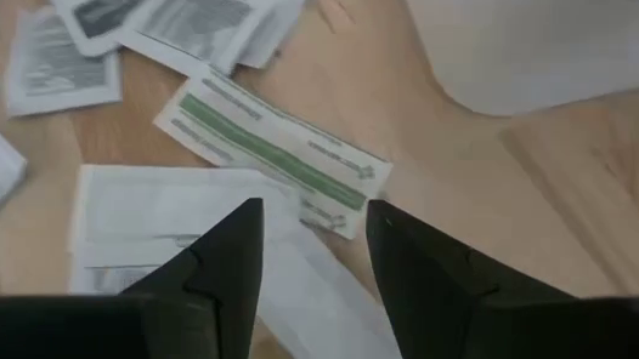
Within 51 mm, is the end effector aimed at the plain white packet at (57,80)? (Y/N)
N

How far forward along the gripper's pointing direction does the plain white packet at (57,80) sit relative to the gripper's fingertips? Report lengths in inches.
approx. 2.9 in

